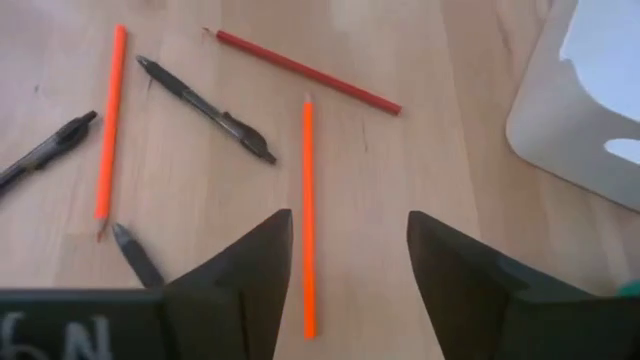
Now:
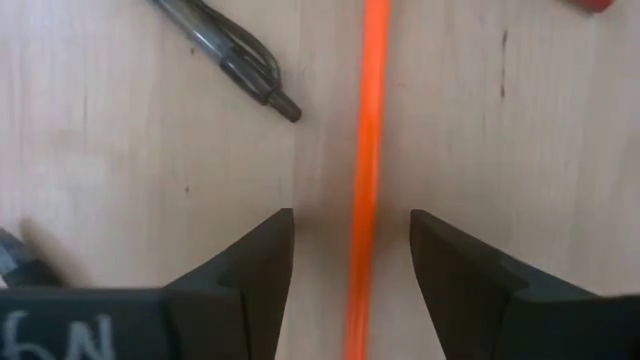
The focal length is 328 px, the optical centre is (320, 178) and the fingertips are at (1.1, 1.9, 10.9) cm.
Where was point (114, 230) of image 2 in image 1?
[179, 227]
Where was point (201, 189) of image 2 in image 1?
[227, 205]
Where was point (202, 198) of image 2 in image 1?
[227, 209]
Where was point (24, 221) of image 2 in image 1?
[130, 221]
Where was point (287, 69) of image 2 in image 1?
[269, 142]
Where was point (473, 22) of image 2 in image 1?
[349, 120]
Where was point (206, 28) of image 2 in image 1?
[234, 127]
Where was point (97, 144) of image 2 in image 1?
[174, 182]
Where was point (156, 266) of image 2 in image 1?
[200, 247]
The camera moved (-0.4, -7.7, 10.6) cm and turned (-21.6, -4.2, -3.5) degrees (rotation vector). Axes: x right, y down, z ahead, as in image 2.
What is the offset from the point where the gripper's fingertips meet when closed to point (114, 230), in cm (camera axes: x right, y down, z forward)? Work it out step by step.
In image 1: (179, 227)
Lens distortion: small
Corrected for the turn = (179, 227) rotated by (21.6, 4.2, 3.5) degrees = (206, 94)
Disparity in y = 94 - 230 = -136 px
Pixels from centre = 94 - 178 = -84 px
Depth = (focal length * move down - pixels from centre * move ahead) / disparity = (328 * (-7.7) - (-84) * 10.6) / (-136) = (-2525.6 - (-890.4)) / (-136) = -1635.2 / (-136) = 12.0 cm
Right of the camera = (x - centre x) * depth / focal length = (114 - 320) * 12.0 / 328 = -7.5 cm
Down from the camera = (y - centre y) * depth / focal length = (230 - 178) * 12.0 / 328 = 1.9 cm
Offset = (right, down, depth) - fingertips = (-7.5, 1.9, 12.0) - (1.1, 1.9, 10.9) = (-8.6, 0.0, 1.1) cm
Would closing now pinch that exact spot? no
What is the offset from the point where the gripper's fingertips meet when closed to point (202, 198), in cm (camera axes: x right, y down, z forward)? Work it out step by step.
In image 1: (227, 209)
Lens distortion: small
Corrected for the turn = (227, 209) rotated by (21.6, 4.2, 3.5) degrees = (252, 78)
Disparity in y = 78 - 198 = -120 px
Pixels from centre = 78 - 178 = -100 px
Depth = (focal length * move down - pixels from centre * move ahead) / disparity = (328 * (-7.7) - (-100) * 10.6) / (-120) = (-2525.6 - (-1060)) / (-120) = -1465.6 / (-120) = 12.2 cm
Right of the camera = (x - centre x) * depth / focal length = (202 - 320) * 12.2 / 328 = -4.4 cm
Down from the camera = (y - centre y) * depth / focal length = (198 - 178) * 12.2 / 328 = 0.7 cm
Offset = (right, down, depth) - fingertips = (-4.4, 0.7, 12.2) - (1.1, 1.9, 10.9) = (-5.5, -1.2, 1.3) cm
Would closing now pinch that exact spot? no
